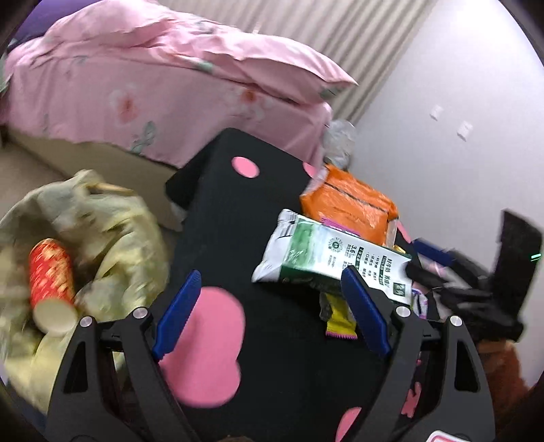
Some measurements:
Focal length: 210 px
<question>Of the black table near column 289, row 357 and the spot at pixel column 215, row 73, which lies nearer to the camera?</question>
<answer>That would be the black table near column 289, row 357.</answer>
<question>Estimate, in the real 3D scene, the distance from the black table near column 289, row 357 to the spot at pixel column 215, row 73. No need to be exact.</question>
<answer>It's about 47 centimeters.</answer>
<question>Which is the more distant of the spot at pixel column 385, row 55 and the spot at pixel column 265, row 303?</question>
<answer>That's the spot at pixel column 385, row 55.</answer>
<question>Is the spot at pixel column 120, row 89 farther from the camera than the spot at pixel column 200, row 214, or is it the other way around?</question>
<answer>The spot at pixel column 120, row 89.</answer>
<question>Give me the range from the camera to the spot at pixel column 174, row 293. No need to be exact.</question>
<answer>Depth: 8 centimeters.</answer>
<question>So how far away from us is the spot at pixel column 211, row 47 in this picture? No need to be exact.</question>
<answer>I'd say 32 centimeters.</answer>
